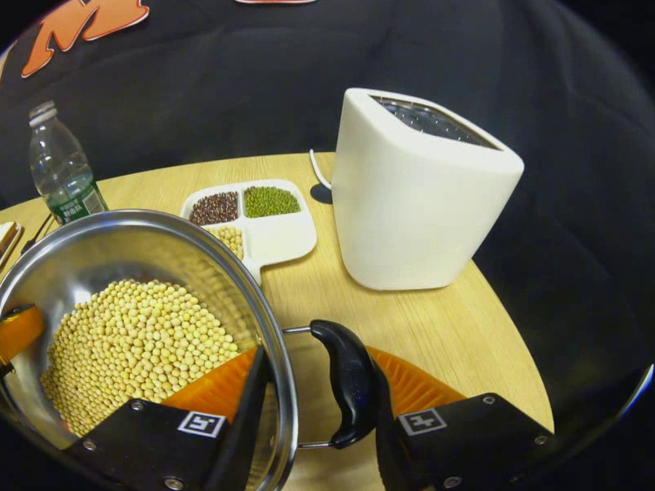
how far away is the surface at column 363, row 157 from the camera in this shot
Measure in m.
Approx. 0.178m
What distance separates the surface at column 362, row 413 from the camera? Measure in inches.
Approx. 3.6in
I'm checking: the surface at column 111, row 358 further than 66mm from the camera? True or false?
True
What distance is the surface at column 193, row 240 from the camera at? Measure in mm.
Approx. 155mm
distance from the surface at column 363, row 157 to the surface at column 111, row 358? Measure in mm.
Approx. 263mm
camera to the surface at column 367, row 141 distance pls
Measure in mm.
Approx. 166mm
